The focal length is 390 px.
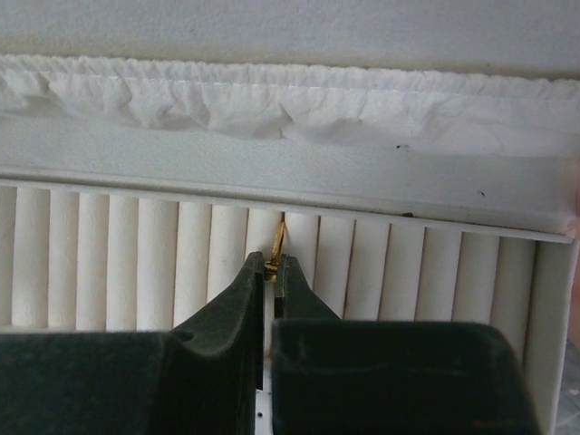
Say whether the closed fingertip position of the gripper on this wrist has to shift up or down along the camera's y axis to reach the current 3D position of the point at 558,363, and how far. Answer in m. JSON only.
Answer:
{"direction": "down", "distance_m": 0.030}

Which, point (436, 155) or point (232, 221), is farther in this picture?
point (232, 221)

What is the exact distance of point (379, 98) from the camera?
0.293 ft

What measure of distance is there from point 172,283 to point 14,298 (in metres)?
0.067

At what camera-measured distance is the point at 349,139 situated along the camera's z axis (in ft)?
0.381

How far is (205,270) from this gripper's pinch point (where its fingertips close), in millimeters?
29

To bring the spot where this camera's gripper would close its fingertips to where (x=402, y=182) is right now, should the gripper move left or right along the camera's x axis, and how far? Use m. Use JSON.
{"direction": "right", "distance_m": 0.043}

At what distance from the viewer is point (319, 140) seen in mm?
123

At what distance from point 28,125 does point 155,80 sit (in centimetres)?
8.1

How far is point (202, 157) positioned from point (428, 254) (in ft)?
0.291

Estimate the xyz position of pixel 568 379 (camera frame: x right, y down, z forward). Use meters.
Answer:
(0.148, 0.086, 0.206)

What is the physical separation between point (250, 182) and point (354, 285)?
0.180 ft

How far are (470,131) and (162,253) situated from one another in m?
0.117

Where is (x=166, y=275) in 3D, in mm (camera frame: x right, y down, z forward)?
(-49, 23, 156)

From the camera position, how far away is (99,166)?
0.465 ft

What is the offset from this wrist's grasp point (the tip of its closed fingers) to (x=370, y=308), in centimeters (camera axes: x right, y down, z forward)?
(3.5, 1.6, -0.1)

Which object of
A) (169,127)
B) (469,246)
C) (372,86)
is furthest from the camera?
(469,246)

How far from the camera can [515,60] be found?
3.00 inches

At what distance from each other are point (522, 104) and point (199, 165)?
0.098 metres

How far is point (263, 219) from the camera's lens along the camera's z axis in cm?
15.0

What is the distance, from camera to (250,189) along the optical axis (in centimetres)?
13.8

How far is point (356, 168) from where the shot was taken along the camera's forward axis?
0.431 ft

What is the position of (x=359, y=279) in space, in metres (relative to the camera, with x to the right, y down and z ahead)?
(0.026, 0.023, 0.148)

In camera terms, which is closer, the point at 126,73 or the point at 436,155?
the point at 126,73

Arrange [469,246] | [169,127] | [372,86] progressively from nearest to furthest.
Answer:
[372,86] → [169,127] → [469,246]

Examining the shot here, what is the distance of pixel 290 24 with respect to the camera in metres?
0.073
